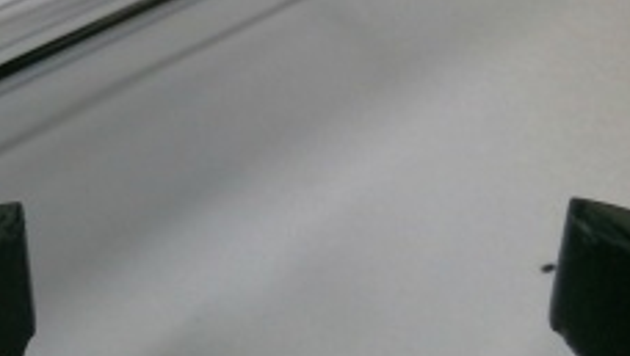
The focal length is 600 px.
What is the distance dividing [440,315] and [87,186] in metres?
0.101

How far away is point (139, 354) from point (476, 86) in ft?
0.468

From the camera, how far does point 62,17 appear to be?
199mm

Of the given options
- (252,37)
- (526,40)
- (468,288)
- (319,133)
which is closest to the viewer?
(468,288)

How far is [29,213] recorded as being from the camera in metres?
0.152

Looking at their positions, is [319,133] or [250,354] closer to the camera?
[250,354]

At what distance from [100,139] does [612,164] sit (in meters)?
0.159

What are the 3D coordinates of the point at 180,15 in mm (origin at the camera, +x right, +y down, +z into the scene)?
(-48, -58, 211)

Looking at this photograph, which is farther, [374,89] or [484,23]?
[484,23]

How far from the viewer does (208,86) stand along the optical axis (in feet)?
0.631

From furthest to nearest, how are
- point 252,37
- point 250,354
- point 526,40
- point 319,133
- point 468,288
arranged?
1. point 526,40
2. point 252,37
3. point 319,133
4. point 468,288
5. point 250,354

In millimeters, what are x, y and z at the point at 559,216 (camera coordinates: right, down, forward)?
(70, 11, 185)

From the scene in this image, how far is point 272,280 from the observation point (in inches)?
6.09

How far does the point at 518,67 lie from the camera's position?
0.224 meters

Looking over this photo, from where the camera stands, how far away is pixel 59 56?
0.619 feet

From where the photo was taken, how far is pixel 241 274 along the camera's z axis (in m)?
0.154

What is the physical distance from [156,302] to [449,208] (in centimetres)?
8.8

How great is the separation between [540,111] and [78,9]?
162 millimetres

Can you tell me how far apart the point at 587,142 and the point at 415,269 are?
0.081 metres

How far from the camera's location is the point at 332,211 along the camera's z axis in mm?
172

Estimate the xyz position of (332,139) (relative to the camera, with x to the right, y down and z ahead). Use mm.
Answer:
(5, -12, 188)

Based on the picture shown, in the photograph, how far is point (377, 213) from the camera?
17.4cm

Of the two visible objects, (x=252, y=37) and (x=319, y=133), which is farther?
(x=252, y=37)
